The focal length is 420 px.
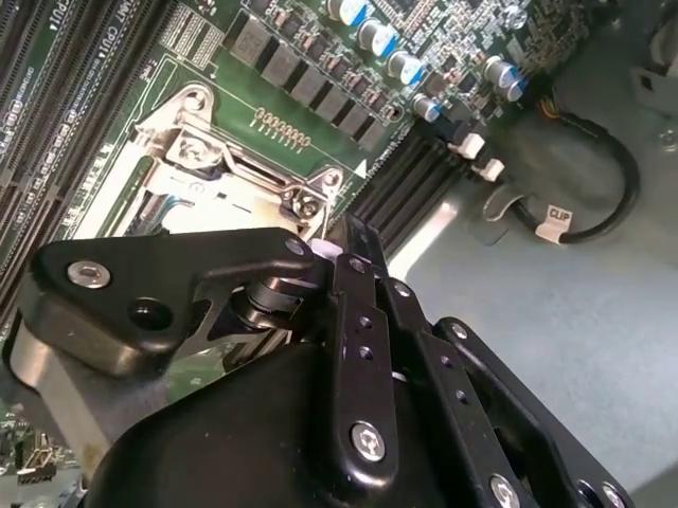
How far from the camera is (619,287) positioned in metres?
0.143

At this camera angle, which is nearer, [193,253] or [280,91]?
[193,253]

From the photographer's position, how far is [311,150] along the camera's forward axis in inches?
5.63

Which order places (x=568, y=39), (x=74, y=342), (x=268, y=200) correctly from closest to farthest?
(x=74, y=342)
(x=268, y=200)
(x=568, y=39)

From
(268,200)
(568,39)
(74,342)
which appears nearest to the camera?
(74,342)

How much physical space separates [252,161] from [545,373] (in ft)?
0.421

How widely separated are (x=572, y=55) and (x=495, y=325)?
0.373 feet

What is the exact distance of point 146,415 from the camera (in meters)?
0.064

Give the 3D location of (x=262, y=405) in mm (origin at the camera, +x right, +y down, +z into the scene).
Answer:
(-12, 25, 68)

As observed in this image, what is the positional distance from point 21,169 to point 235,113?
57 mm

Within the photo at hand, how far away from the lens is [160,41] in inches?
4.02

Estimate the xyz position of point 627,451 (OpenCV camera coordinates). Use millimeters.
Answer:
(92, 63, 131)

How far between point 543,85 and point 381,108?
7.4cm

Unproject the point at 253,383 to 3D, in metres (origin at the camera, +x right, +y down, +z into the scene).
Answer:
(-0.014, 0.022, 0.071)

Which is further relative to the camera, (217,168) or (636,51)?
(636,51)

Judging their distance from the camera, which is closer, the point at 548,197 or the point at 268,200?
the point at 268,200

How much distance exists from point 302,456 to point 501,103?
15.7 cm

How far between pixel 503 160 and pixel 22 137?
16.9cm

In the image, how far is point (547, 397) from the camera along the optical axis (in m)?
0.151

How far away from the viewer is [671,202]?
137 millimetres

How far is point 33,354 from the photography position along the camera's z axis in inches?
2.64

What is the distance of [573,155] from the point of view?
160 mm

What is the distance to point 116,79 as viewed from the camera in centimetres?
10.3
